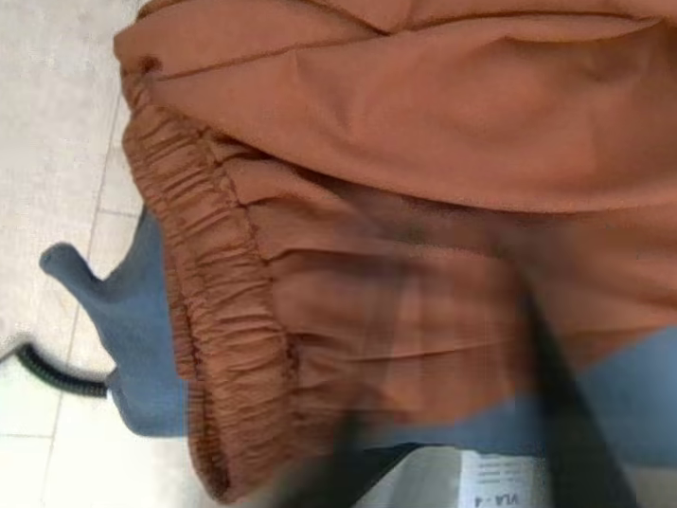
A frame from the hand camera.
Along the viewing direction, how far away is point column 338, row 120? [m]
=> 0.296 m
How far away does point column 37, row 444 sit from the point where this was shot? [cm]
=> 83.0 cm
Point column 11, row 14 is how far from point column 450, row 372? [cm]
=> 77.6 cm
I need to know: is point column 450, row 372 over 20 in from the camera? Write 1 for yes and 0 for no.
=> 0
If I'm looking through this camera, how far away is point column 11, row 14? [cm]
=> 81.0 cm
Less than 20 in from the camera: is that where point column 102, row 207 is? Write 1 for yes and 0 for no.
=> 0
